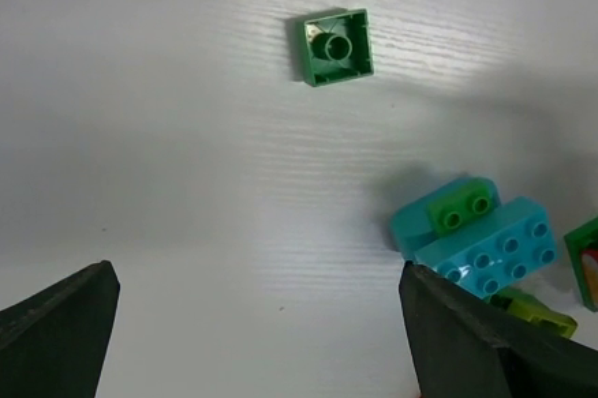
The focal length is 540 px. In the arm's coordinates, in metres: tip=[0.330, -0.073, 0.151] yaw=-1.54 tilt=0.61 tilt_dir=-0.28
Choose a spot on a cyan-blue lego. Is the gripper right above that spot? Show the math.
Cyan-blue lego: pixel (508, 244)
Where the gripper would land: (211, 166)
Error right in the picture ≈ 0.136 m
Error up in the picture ≈ -0.033 m
Picture right, in the arm's axes = (cos(yaw), sin(yaw)) = (cos(-1.54), sin(-1.54)) = (0.031, -1.000)
Picture up, in the arm's axes = (-sin(yaw), cos(yaw)) = (1.000, 0.031)
Move = error right * picture right + error up * picture up = 0.136 * (0.031, -1.000) + (-0.033) * (1.000, 0.031) = (-0.029, -0.137) m
Goal = tip + move = (0.330, -0.073) + (-0.029, -0.137) = (0.301, -0.210) m
Distance to move = sqrt((-0.029)^2 + (-0.137)^2) = 0.140 m
Lined up (within 0.02 m)? 0.140 >= 0.02, so no
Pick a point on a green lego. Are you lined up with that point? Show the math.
Green lego: pixel (332, 37)
Where the gripper would land: (211, 166)
Error right in the picture ≈ 0.059 m
Error up in the picture ≈ 0.064 m
Picture right, in the arm's axes = (cos(yaw), sin(yaw)) = (cos(-1.54), sin(-1.54)) = (0.031, -1.000)
Picture up, in the arm's axes = (-sin(yaw), cos(yaw)) = (1.000, 0.031)
Move = error right * picture right + error up * picture up = 0.059 * (0.031, -1.000) + 0.064 * (1.000, 0.031) = (0.066, -0.057) m
Goal = tip + move = (0.330, -0.073) + (0.066, -0.057) = (0.396, -0.130) m
Distance to move = sqrt(0.066^2 + (-0.057)^2) = 0.087 m
Lined up (within 0.02 m)? 0.087 >= 0.02, so no
